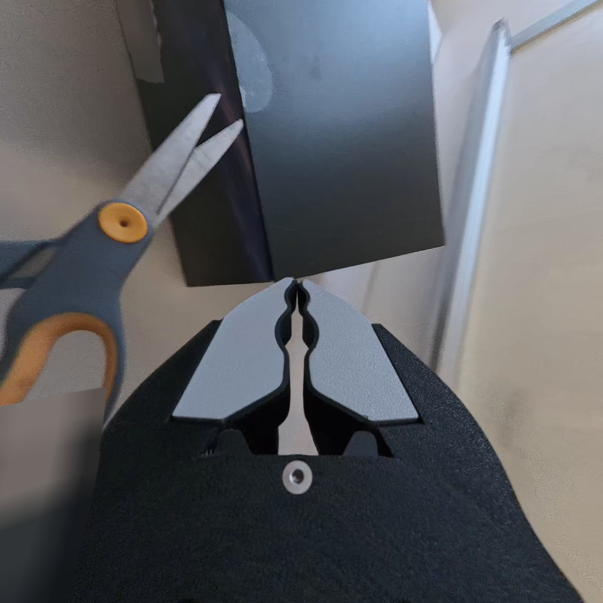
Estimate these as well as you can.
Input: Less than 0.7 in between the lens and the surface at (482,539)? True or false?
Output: false
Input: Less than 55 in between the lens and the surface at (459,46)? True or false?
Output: true
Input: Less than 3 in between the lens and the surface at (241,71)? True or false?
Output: false
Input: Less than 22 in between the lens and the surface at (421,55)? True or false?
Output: true
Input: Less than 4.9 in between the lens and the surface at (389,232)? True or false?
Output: false
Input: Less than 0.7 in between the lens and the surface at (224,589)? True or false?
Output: false
